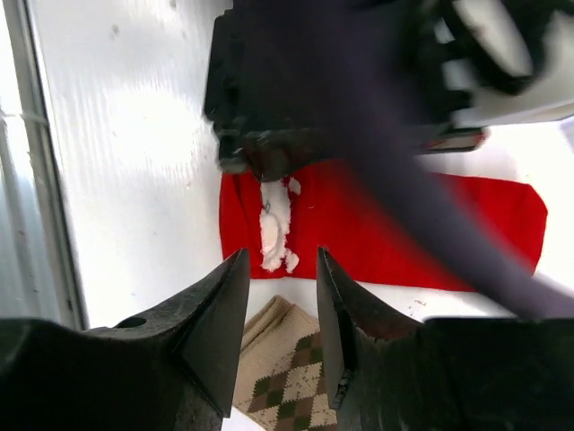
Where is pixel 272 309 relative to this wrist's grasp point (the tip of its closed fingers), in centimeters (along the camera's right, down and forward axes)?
(-0.9, 4.2, 7.3)

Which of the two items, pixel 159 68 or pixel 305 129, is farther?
pixel 159 68

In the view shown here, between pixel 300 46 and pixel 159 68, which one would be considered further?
pixel 159 68

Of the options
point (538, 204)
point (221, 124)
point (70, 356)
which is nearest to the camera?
point (70, 356)

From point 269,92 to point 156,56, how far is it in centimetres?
14.0

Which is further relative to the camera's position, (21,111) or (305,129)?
(21,111)

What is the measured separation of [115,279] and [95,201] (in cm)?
5.2

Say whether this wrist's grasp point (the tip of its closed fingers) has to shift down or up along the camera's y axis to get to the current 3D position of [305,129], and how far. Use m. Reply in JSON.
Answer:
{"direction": "up", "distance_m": 0.046}

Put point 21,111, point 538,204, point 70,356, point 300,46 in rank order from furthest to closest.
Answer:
point 538,204 > point 21,111 > point 300,46 > point 70,356

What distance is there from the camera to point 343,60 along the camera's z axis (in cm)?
9.8

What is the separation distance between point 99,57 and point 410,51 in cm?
19.7

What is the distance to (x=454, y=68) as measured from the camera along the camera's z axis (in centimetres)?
11.4

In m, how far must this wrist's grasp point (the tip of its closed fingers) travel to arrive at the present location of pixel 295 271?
0.083

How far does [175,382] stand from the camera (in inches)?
2.49

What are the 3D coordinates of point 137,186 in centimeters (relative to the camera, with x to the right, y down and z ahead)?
(-10.0, -1.8, 22.5)

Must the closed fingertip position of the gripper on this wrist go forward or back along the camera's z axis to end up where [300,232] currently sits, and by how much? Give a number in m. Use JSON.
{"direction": "forward", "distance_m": 0.076}

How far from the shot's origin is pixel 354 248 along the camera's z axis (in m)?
0.229

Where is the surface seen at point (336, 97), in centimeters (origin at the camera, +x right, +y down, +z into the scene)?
(1.3, -3.5, 10.7)

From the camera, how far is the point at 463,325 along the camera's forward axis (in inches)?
1.33

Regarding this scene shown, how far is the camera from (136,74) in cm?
22.0

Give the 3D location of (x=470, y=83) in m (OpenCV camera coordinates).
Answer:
(0.056, -0.042, 0.112)

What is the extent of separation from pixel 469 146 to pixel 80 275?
9.18 inches

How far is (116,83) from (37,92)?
1.85 inches

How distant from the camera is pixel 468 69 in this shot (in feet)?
0.369

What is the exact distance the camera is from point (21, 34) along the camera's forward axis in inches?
8.29

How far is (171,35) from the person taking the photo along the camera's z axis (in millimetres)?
221
